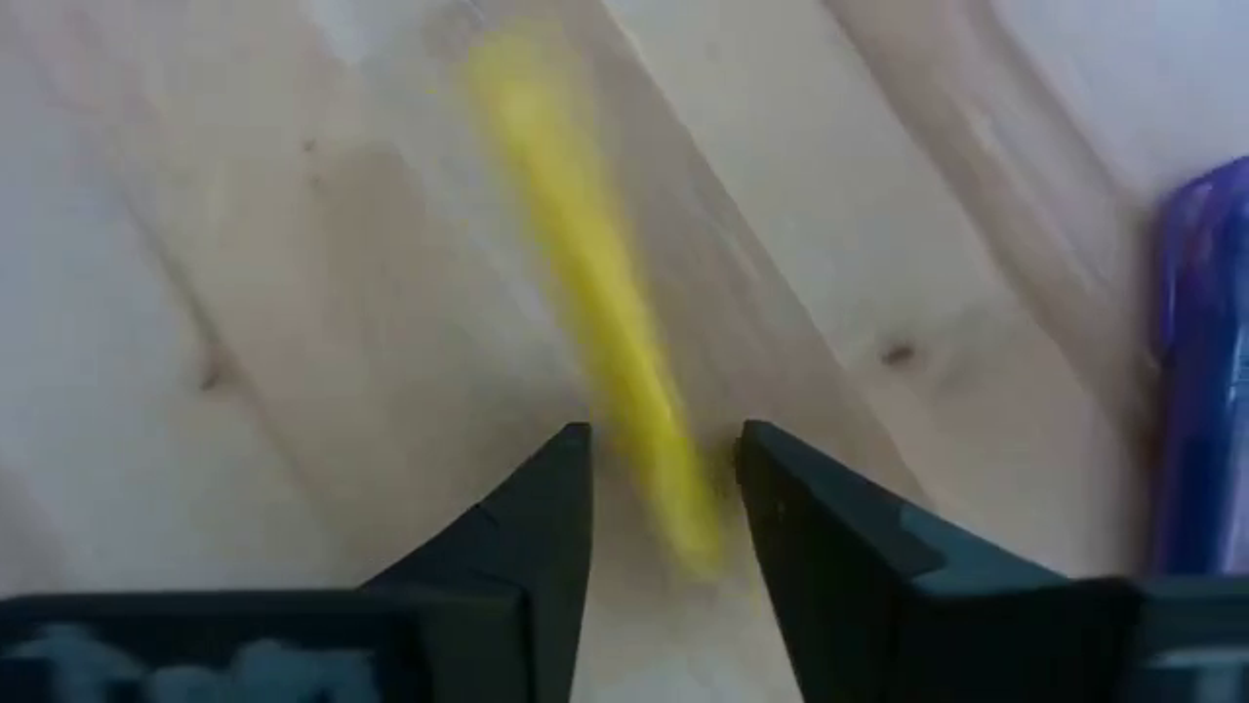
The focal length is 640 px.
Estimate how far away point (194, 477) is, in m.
0.11
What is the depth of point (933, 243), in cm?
10.8
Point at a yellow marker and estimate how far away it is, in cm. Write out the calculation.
Location: (527, 96)
Edges: (567, 317), (640, 288)
Apparent size = sqrt((640 - 567)^2 + (317 - 288)^2) = 79 px
Real size ≈ 1.3 cm
Distance = focal length * real size / apparent size = 640 * 1.3 / 79 = 10.5 cm
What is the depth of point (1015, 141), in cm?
10.7
